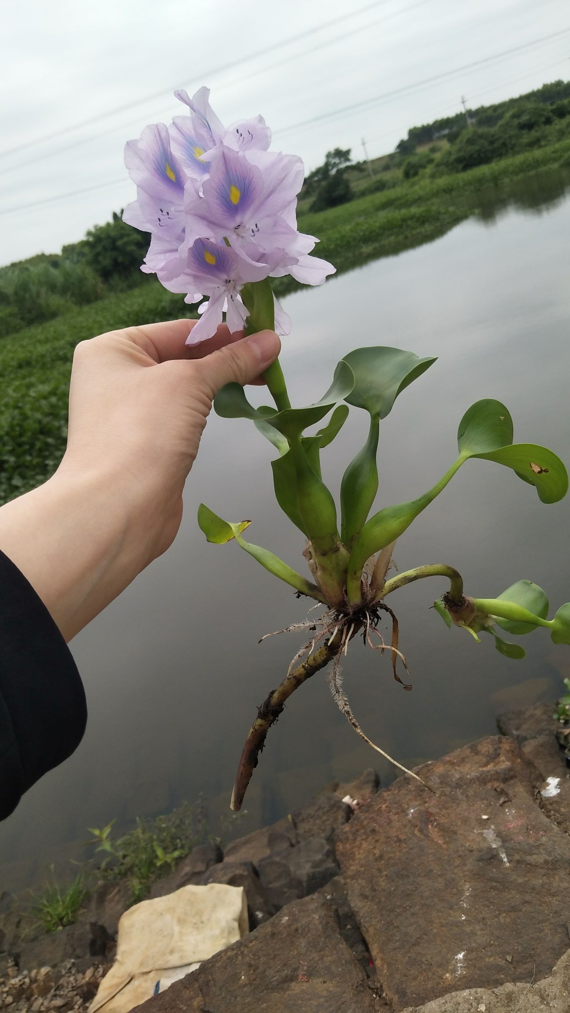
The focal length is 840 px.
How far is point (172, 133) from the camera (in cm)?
29.5
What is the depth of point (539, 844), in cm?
46.0
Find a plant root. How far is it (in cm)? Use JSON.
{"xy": [316, 661], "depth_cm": 36.6}
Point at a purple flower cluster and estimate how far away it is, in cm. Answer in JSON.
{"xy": [218, 212], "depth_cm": 29.0}
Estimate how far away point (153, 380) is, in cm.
34.9
